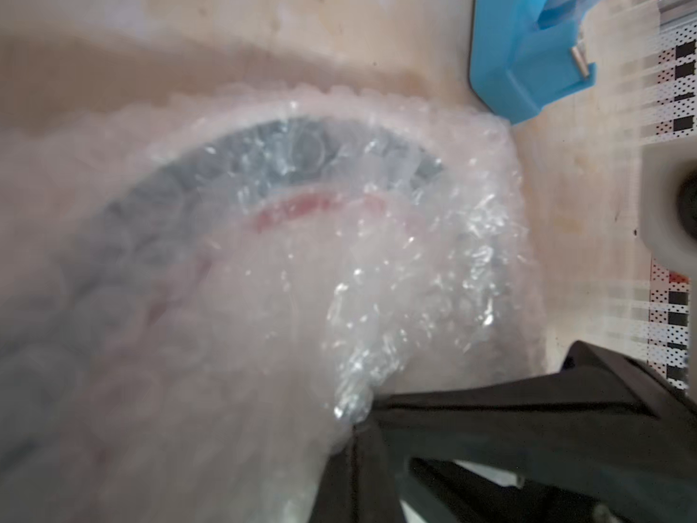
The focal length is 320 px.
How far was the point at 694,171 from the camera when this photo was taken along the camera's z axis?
7.6 cm

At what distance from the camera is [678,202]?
80 millimetres

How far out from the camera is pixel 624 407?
94mm

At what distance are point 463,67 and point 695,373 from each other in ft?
0.456

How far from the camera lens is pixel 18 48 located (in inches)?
2.21

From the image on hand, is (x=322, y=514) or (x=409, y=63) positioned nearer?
(x=322, y=514)

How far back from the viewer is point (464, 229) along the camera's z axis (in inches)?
4.40

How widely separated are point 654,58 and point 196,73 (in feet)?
2.344

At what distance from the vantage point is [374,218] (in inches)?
3.78

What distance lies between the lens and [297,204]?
8.5cm

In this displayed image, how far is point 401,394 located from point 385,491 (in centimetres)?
3.8

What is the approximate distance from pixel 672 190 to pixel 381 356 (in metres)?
0.087

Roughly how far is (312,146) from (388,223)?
1.22 inches

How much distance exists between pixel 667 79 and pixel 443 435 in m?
0.774

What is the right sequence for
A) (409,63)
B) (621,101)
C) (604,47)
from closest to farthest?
(409,63) → (604,47) → (621,101)

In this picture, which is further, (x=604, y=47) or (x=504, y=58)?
(x=604, y=47)

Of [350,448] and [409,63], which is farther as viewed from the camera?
[409,63]

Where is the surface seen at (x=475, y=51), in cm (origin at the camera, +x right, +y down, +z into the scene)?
(6.1, -9.4, 15.1)

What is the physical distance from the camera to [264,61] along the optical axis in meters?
0.084

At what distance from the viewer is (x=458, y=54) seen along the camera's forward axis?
0.146 meters

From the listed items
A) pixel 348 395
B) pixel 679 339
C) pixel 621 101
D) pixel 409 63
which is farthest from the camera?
pixel 679 339

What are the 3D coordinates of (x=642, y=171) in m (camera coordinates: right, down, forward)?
(0.080, -0.023, 0.086)

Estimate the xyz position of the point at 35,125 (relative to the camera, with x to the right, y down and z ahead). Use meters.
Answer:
(-0.057, -0.023, 0.058)
